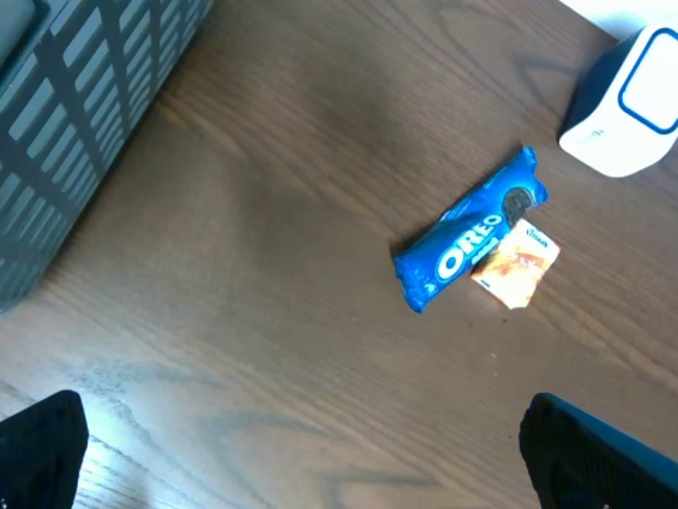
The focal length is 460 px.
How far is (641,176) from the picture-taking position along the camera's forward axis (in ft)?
1.784

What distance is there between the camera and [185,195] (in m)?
0.381

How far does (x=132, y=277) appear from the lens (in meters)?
0.360

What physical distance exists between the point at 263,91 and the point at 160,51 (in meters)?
0.129

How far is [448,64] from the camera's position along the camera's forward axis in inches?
18.91

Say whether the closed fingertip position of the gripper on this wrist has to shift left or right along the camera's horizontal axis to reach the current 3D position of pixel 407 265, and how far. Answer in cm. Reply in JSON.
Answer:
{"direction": "right", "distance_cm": 6.8}

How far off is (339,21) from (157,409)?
1.281ft

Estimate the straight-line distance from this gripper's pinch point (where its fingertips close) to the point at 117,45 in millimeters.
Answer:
210

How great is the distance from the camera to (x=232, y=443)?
36.8 cm

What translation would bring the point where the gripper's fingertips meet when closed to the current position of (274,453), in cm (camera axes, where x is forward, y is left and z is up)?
(28.3, 4.5, -13.2)

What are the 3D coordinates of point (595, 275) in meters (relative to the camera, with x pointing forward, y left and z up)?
(0.506, -0.269, -0.022)

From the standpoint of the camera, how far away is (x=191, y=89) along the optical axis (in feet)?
1.292

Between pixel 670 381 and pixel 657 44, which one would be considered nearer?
pixel 657 44

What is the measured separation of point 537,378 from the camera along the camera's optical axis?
18.40 inches

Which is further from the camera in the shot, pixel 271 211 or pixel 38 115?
pixel 271 211

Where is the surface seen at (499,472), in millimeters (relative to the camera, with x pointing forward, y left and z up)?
(441, -149, -205)

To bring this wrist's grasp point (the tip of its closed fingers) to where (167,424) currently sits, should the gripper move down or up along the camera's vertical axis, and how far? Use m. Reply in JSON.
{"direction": "down", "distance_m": 0.102}

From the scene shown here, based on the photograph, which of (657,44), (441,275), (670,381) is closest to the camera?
(441,275)

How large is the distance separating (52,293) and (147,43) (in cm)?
20.7

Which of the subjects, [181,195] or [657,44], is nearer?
[181,195]

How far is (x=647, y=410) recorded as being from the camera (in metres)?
0.504

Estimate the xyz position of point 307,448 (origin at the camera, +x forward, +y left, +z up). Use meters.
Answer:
(0.387, 0.028, -0.165)

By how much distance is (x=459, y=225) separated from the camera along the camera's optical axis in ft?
1.401

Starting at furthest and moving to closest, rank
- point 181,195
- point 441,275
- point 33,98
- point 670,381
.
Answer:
1. point 670,381
2. point 441,275
3. point 181,195
4. point 33,98

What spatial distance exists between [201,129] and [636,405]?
0.517 metres

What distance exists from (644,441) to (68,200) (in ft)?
1.912

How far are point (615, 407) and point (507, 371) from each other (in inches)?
5.21
